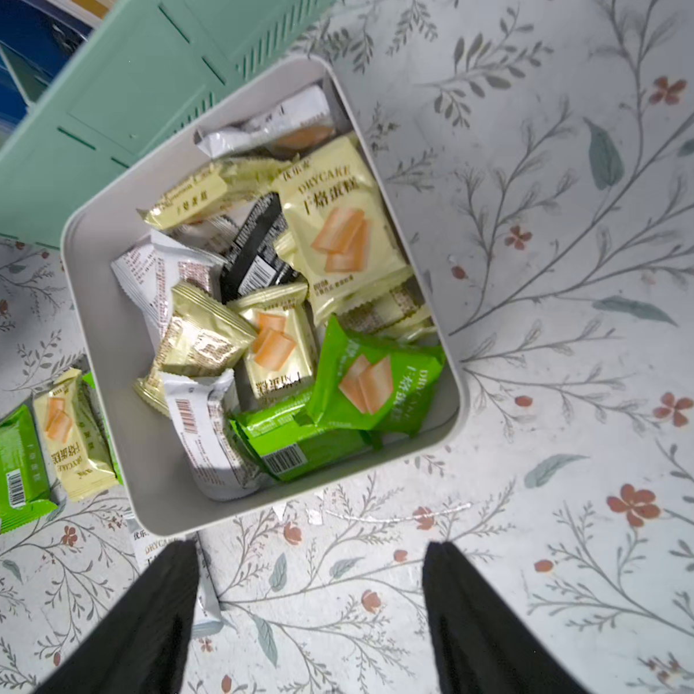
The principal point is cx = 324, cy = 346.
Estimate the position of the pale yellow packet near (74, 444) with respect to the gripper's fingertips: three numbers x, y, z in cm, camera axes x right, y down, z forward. (-17.5, 2.1, 18.9)
